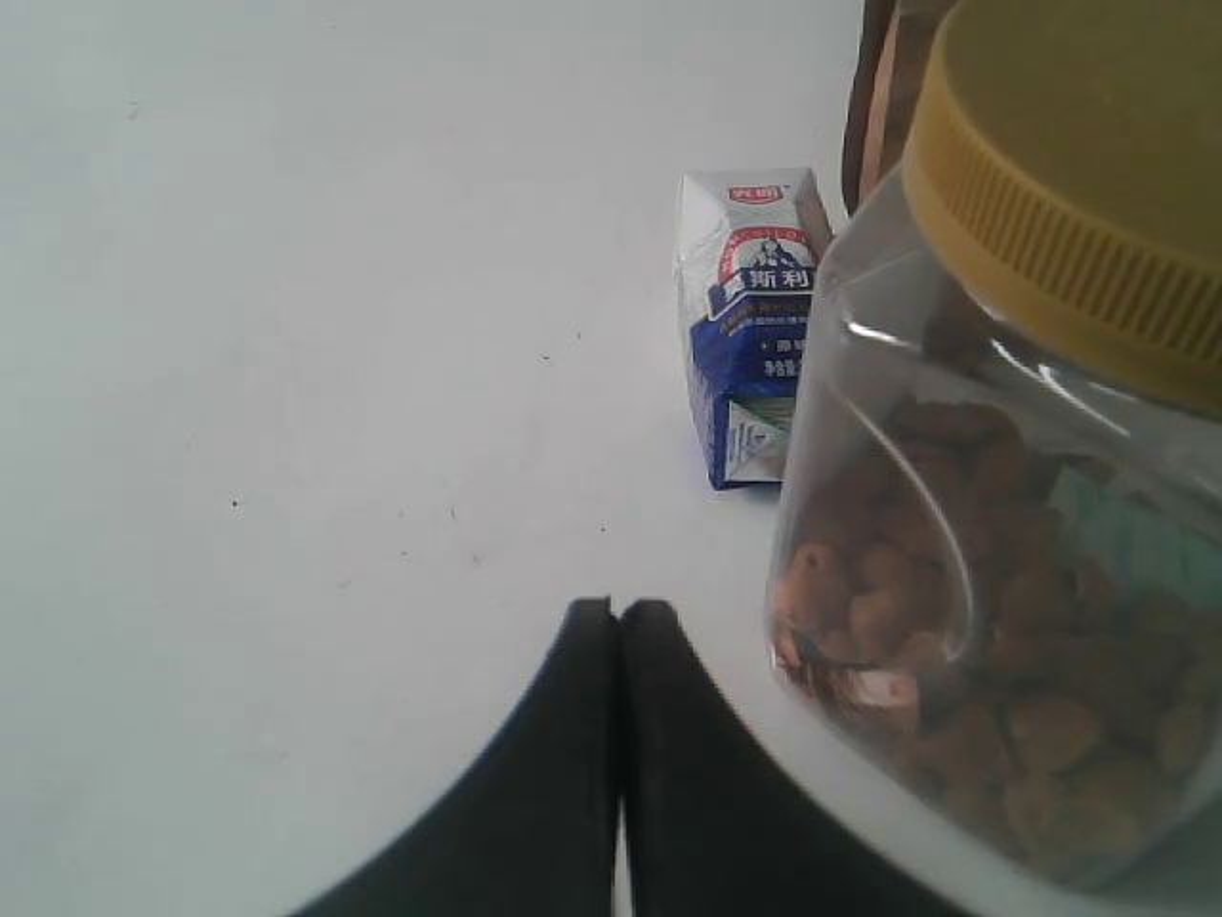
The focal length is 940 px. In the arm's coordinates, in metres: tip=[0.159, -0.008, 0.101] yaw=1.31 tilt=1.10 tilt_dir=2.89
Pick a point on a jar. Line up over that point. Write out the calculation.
Jar: at (993, 633)
Where the gripper would land: (616, 912)
Gap right in the image ≈ 0.062 m
Gap up in the image ≈ 0.022 m
Image right, in the arm's axes = (cos(yaw), sin(yaw)) = (cos(1.31), sin(1.31)) = (0.258, 0.966)
Image up, in the arm's axes = (-sin(yaw), cos(yaw)) = (-0.966, 0.258)
Move = gap right * image right + gap up * image up = 0.062 * (0.258, 0.966) + 0.022 * (-0.966, 0.258) = (-0.005, 0.066) m
New position = tip + move = (0.159, -0.008) + (-0.005, 0.066) = (0.154, 0.058) m
Length of the move = sqrt((-0.005)^2 + 0.066^2) = 0.066 m
Lined up already (within 0.02 m)? 0.066 >= 0.02, so no
